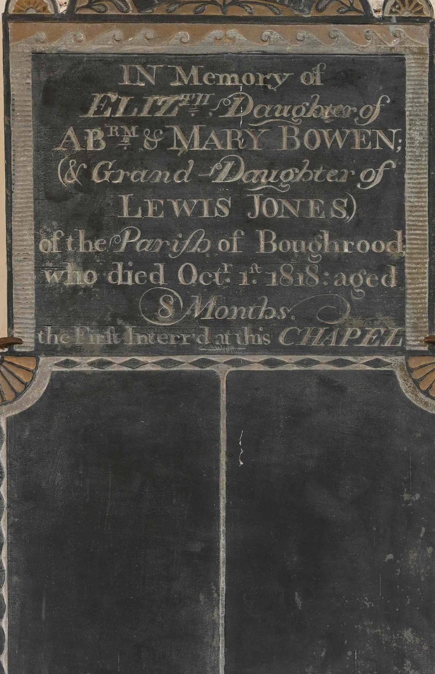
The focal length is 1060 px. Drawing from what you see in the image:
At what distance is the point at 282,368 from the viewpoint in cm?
214

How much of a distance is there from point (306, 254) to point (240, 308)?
0.17 m

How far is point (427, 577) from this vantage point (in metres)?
2.09

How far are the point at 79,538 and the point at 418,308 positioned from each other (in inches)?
32.8

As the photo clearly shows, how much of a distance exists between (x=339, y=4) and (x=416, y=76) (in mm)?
217

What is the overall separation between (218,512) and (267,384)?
28cm

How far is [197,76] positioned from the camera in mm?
2212

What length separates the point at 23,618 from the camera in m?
2.06

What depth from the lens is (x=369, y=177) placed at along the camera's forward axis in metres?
2.20

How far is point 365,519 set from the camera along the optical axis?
210 centimetres

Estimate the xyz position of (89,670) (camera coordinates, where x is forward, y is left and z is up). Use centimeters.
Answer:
(204, 25, -66)

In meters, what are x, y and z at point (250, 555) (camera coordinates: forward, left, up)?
(2.08, -0.07, -0.44)

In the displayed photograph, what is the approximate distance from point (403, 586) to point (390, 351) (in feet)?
1.56

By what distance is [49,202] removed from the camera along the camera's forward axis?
218 centimetres

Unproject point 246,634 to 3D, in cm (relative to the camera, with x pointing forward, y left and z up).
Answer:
(206, -6, -59)

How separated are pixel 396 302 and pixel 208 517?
1.91 ft

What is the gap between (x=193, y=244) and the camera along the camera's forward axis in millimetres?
2176

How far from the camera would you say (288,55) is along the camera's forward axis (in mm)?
2219
